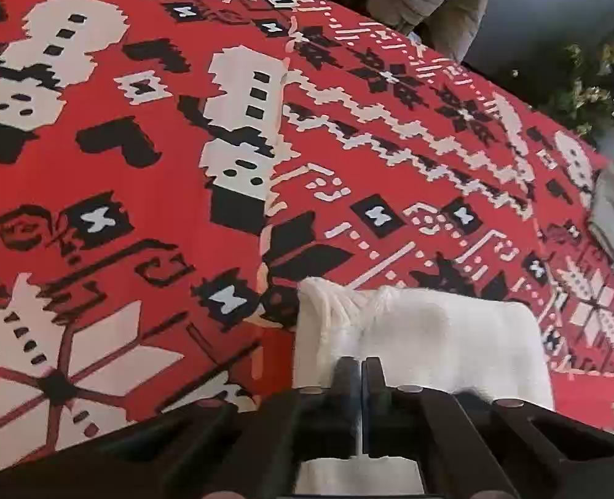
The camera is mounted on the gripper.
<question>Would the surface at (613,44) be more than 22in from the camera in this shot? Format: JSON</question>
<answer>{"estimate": true}</answer>
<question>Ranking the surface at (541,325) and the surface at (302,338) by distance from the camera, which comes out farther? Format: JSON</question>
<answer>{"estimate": "surface at (541,325)"}</answer>
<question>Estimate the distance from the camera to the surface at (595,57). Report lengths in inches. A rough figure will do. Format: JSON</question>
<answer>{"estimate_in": 48}</answer>
